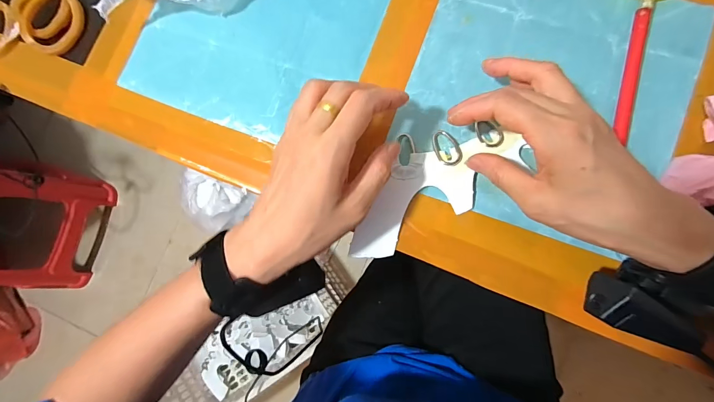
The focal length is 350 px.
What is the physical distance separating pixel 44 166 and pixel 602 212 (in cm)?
127.7

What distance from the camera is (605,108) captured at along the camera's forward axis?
28.6 centimetres

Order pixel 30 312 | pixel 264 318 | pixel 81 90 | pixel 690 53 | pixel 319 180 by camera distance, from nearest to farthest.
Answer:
1. pixel 319 180
2. pixel 690 53
3. pixel 81 90
4. pixel 264 318
5. pixel 30 312

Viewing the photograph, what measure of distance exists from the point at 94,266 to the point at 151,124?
1.049m

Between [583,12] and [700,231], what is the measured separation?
0.690ft

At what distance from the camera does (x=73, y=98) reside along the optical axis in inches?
13.27

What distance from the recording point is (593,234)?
0.211 m

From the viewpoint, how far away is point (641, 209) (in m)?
0.196

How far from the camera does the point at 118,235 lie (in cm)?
111.9

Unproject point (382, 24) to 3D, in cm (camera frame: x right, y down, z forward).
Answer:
(2.3, -16.1, 31.6)

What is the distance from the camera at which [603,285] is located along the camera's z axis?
236 mm

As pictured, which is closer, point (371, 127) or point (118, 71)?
point (371, 127)

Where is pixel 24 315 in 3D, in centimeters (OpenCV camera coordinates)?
(-99.8, 34.4, 103.7)

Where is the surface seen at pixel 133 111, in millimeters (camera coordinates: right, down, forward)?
(-212, -85, 327)

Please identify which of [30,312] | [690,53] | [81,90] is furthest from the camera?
[30,312]

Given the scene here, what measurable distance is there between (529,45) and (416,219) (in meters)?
0.181

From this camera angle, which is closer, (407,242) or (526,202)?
(526,202)

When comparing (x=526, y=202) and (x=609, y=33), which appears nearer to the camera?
(x=526, y=202)

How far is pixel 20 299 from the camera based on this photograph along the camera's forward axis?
105.9cm

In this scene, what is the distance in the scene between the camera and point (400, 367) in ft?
1.328

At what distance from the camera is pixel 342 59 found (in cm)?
31.7

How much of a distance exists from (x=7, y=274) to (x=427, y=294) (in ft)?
3.647

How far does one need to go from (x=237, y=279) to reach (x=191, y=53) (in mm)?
235
